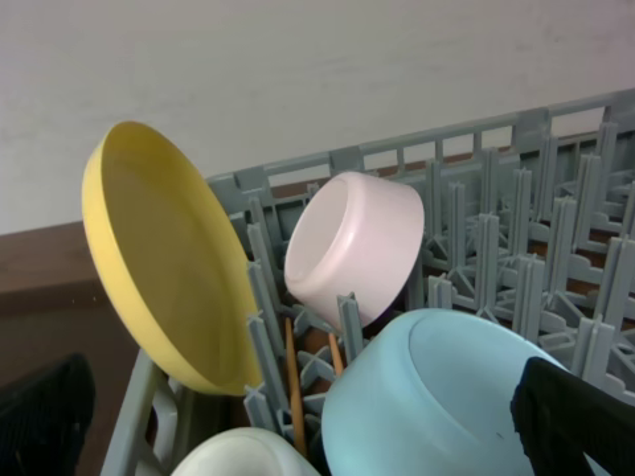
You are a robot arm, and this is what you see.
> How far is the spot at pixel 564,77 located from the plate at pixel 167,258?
21.6 in
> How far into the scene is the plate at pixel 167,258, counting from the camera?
10.5 in
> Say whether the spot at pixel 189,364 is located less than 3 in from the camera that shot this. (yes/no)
no
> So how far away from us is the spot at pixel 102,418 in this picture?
12.0 in
